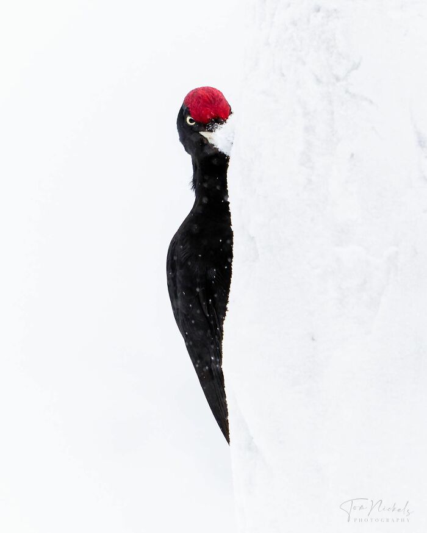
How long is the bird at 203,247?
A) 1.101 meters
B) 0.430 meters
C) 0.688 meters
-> B
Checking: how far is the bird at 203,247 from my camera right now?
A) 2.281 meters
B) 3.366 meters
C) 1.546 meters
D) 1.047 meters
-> D
